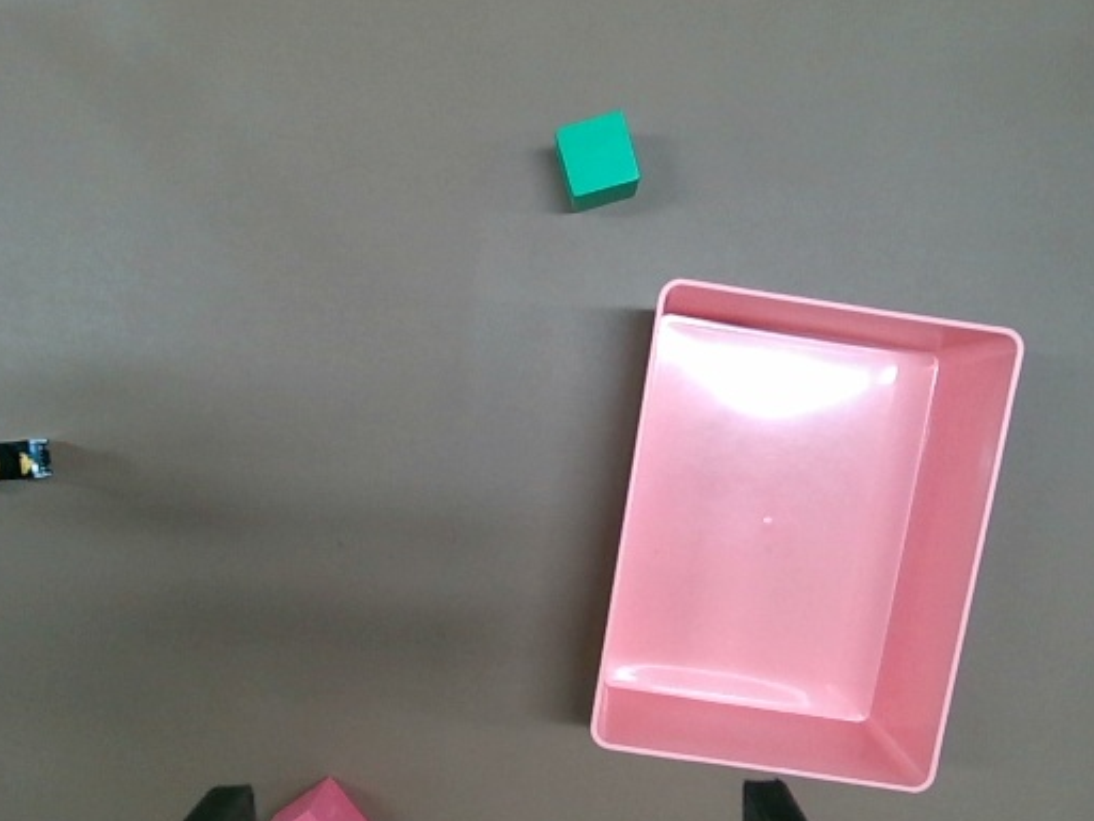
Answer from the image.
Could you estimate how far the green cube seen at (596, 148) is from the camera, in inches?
It's roughly 22 in from the lens.
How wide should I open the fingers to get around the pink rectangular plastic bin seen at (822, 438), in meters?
I'd estimate 0.25 m.
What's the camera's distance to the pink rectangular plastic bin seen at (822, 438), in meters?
That's 0.64 m.
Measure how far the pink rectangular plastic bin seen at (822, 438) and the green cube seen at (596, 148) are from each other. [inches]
My estimate is 11 in.
